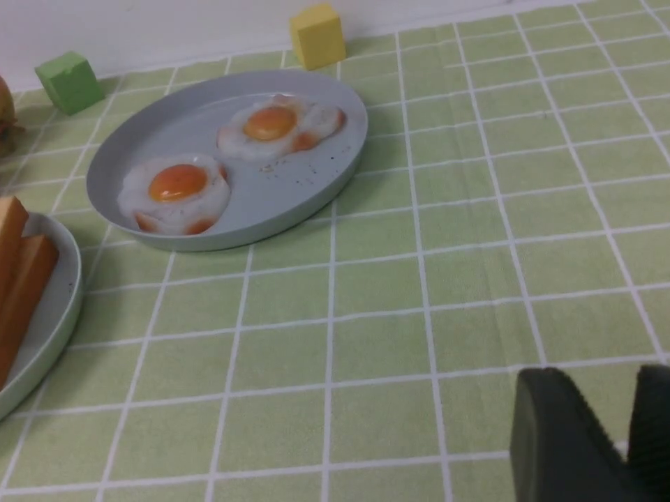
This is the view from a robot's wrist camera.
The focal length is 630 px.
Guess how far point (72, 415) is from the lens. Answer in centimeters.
29.9 cm
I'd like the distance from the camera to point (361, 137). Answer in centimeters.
40.8 cm
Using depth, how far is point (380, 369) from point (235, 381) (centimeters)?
6.9 cm
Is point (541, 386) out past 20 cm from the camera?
nope
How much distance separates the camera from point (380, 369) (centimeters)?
28.5 cm
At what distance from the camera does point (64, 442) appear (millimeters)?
289 mm
